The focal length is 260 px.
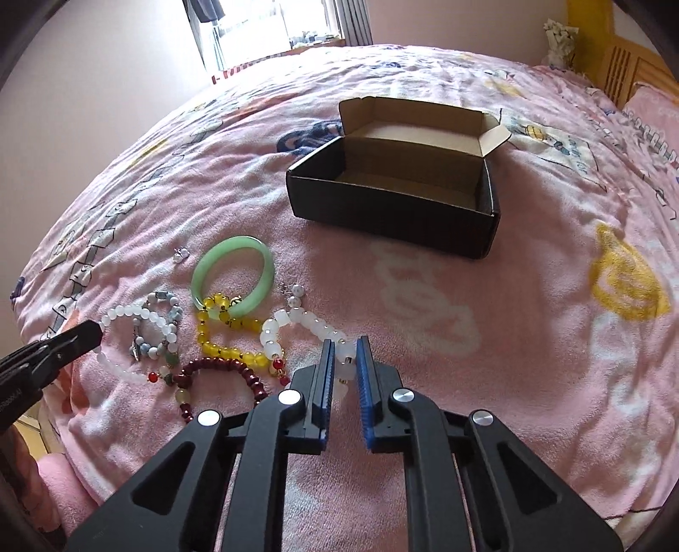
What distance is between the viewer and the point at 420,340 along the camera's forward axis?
0.14 m

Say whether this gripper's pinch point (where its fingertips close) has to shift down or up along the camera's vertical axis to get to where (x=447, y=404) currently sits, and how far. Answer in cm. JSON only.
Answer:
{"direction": "down", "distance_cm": 2.8}

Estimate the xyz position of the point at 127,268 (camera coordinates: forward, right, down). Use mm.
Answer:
(221, -242, -13)

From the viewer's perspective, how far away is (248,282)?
18.8cm

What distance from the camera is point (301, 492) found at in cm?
9.9

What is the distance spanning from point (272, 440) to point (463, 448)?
5.7 cm

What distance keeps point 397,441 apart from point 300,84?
701 millimetres

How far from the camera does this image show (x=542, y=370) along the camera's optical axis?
0.375 feet

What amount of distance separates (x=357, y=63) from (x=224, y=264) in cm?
81.0

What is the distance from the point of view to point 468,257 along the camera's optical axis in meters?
0.16

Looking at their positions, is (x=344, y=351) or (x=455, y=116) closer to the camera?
(x=344, y=351)

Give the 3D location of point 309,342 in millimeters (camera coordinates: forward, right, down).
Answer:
(152, -19, 37)

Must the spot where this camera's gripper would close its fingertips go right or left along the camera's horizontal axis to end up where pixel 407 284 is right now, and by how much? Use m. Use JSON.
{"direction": "right", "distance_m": 0.041}

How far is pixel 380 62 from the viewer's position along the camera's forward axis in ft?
2.05

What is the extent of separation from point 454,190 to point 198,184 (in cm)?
30.5

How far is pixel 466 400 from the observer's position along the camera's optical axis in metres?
0.12

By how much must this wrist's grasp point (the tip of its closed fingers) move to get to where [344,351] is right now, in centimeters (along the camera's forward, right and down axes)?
(0.4, 0.0, 0.1)

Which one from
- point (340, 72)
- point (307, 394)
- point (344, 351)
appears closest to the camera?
point (307, 394)

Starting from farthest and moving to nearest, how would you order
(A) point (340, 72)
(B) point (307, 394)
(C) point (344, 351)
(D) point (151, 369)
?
(A) point (340, 72), (D) point (151, 369), (C) point (344, 351), (B) point (307, 394)

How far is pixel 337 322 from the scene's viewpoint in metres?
0.16

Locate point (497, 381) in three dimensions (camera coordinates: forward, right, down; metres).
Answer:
(0.118, 0.086, 0.056)

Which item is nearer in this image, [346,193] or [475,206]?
[346,193]

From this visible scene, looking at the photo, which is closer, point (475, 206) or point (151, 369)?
point (151, 369)

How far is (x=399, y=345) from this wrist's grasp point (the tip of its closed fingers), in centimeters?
3.3

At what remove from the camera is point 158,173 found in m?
0.34

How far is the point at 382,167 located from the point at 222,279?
180 millimetres

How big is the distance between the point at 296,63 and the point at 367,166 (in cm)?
94.9
